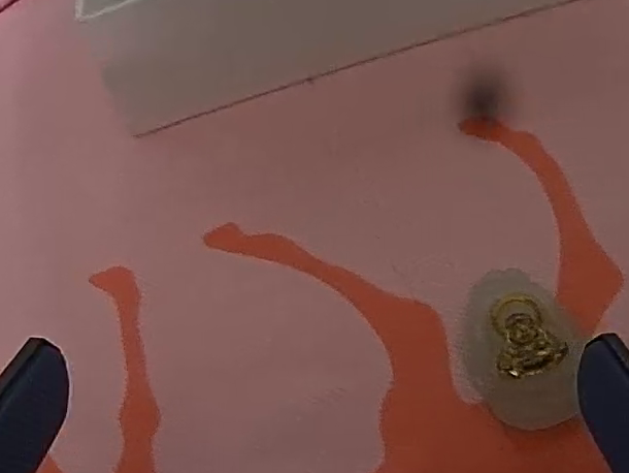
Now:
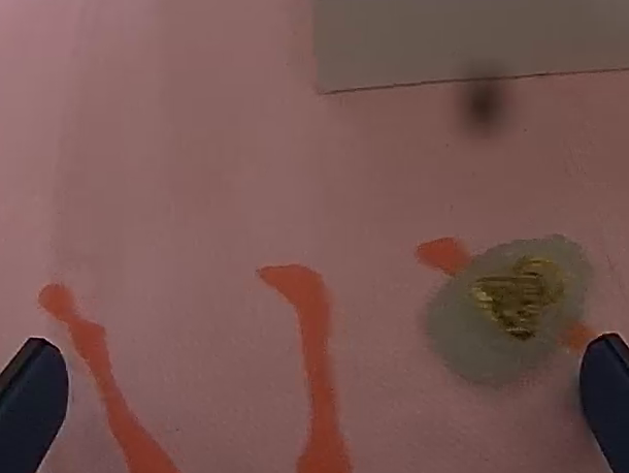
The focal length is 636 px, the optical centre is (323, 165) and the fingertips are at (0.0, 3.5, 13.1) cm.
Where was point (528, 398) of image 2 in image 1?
[301, 330]
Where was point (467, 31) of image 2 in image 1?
[238, 56]
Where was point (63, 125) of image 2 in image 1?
out of view
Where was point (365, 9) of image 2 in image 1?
[139, 62]
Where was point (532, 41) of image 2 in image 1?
[292, 51]
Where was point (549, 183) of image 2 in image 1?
[317, 161]
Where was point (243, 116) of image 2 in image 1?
[79, 168]
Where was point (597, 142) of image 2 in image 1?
[363, 118]
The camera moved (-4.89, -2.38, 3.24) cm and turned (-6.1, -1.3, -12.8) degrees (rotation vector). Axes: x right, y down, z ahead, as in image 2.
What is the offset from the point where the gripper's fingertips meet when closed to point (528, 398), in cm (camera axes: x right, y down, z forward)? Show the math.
Match in image 1: (301, 330)
Lens distortion: too large to triangulate
Estimated depth: about 11.3 cm
Right of the camera: about 4.0 cm
Down from the camera: about 4.5 cm
Offset = (right, down, depth) - fingertips = (4.0, 4.5, 11.3) - (0.0, 3.5, 13.1) = (4.0, 1.0, -1.8) cm
Between the fingers? maybe
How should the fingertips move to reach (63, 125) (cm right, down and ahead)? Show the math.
Match in image 1: out of view, so can't triangulate
Estimated depth: about 16.0 cm
Right of the camera: about -7.0 cm
Down from the camera: about -1.1 cm
Offset = (right, down, depth) - fingertips = (-7.0, -1.1, 16.0) - (0.0, 3.5, 13.1) = (-7.0, -4.6, 2.9) cm
Between the fingers? no
